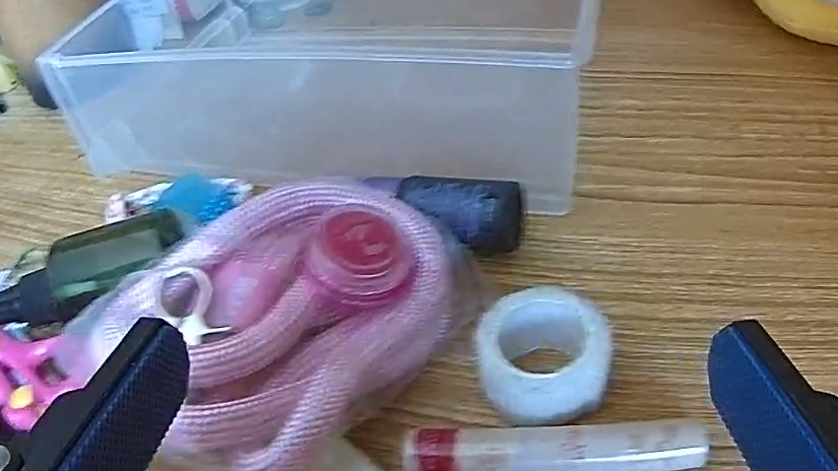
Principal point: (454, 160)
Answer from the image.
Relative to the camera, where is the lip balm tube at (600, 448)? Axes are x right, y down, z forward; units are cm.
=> 4.2, 7.8, 15.0
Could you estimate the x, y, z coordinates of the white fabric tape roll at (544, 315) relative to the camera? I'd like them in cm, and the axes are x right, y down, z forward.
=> 3.0, 4.8, 18.1
